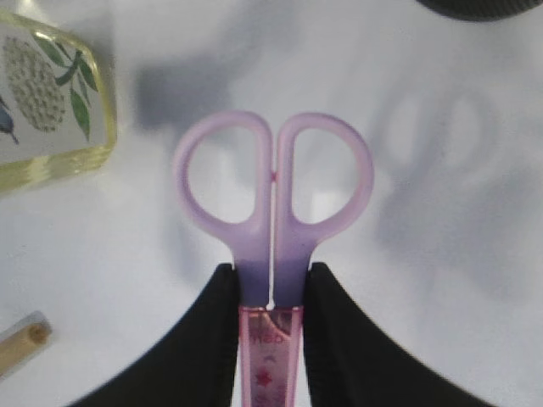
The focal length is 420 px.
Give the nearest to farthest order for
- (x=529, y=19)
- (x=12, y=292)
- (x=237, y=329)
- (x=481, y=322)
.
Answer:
(x=237, y=329) → (x=529, y=19) → (x=481, y=322) → (x=12, y=292)

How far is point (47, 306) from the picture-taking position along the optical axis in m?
0.201

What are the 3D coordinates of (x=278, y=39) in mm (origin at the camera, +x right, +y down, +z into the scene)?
(2, -59, 168)

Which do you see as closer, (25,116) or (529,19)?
(25,116)

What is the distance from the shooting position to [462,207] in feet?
0.565

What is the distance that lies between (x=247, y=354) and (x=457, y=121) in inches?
4.73

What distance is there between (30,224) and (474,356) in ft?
0.682

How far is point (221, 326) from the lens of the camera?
84mm

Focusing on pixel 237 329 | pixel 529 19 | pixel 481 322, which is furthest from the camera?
pixel 481 322

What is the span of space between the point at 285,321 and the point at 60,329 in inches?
5.65

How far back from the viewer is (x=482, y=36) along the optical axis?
16.0 cm

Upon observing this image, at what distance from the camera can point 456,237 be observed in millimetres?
175

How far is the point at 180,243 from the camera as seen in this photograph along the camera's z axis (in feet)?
0.616

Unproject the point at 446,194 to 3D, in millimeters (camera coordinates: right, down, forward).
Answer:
(71, 3, 172)

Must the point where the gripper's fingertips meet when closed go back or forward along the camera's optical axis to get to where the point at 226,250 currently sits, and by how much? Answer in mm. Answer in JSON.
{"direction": "forward", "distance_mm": 65}

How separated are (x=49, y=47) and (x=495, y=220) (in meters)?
0.182

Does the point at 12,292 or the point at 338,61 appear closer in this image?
the point at 338,61

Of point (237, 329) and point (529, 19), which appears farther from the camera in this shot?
point (529, 19)

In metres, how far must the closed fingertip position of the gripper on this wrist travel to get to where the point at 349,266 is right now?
0.070

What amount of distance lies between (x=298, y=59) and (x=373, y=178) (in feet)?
0.186

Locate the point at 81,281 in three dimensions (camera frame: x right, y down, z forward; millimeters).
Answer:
(-90, 44, 196)

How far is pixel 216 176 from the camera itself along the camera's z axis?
180 mm

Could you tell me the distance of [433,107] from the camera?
0.167 meters

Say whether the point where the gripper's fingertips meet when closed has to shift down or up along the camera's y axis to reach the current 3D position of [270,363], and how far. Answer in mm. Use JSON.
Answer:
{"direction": "down", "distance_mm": 22}

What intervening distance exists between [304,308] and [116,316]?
0.407 ft

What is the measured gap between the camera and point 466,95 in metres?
0.165

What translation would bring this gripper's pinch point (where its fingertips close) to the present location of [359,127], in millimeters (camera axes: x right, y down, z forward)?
(37, -50, 50)
